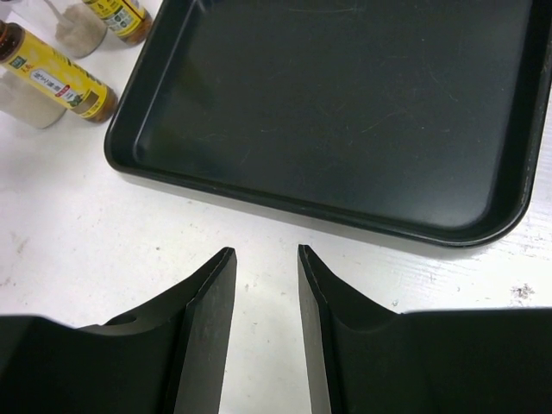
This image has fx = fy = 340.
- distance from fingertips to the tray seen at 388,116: 160 millimeters
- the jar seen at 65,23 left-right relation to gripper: Left
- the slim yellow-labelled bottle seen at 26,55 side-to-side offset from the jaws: Left 207 millimeters
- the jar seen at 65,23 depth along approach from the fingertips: 324 millimeters
